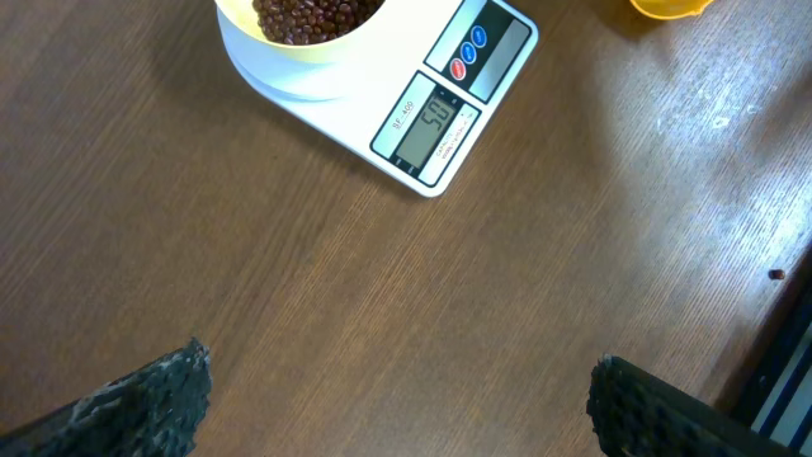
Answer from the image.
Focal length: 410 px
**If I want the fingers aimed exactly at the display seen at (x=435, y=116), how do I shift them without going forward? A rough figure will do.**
21 millimeters to the right / 15 millimeters up

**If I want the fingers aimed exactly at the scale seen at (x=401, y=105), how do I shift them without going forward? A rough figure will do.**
3 millimeters to the left / 22 millimeters up

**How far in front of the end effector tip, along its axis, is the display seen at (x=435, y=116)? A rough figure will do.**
231 millimeters

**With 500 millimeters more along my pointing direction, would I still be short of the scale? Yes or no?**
no

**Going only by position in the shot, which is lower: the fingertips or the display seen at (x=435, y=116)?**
the fingertips

